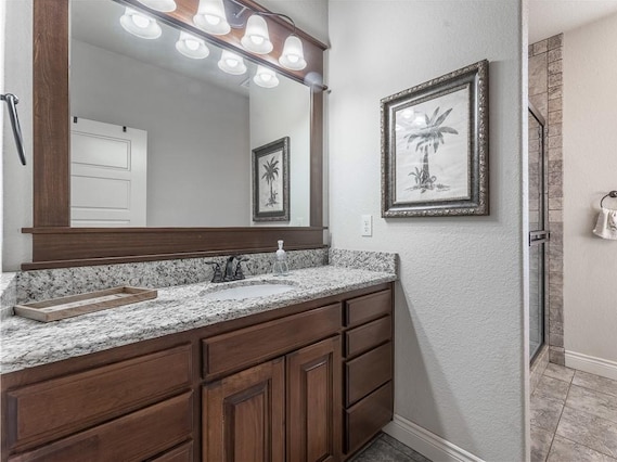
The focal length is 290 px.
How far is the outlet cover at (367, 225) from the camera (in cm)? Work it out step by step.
Edges: (367, 214), (367, 236)
Actual size ≈ 13.7 cm
Size in pixels = 236 - 214 = 22 px
Distance from the camera = focal length * actual size / size in pixels = 290 * 13.7 / 22 = 180.6 cm
